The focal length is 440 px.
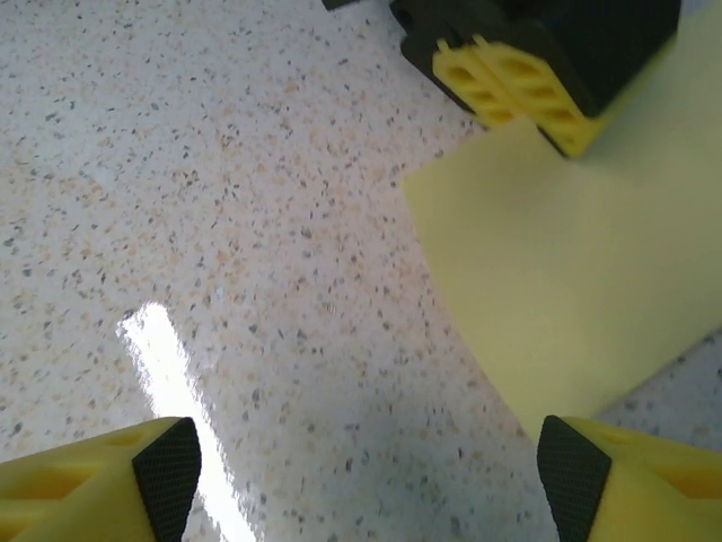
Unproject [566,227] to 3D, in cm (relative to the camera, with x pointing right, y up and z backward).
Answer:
(7.3, 1.7, -15.7)

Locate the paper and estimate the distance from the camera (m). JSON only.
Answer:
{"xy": [564, 259], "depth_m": 0.154}

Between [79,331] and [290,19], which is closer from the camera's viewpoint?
[79,331]

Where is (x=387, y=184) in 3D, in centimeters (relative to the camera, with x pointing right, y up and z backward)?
(0.9, 3.4, -16.8)

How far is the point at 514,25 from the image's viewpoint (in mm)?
101

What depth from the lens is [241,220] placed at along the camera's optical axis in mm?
169

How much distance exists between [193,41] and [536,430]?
0.209 m

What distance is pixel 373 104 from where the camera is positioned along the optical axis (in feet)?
0.583

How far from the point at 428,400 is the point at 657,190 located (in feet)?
0.365

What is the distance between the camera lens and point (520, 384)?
0.475ft

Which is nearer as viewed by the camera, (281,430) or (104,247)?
(281,430)

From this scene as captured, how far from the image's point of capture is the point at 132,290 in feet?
0.545

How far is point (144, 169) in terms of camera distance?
18.0 centimetres

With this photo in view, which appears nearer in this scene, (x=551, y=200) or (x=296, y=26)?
(x=551, y=200)

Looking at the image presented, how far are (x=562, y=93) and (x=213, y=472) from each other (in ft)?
0.513

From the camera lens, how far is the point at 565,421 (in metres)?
0.083

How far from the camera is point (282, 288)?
161 millimetres

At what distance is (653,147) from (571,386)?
9.4cm
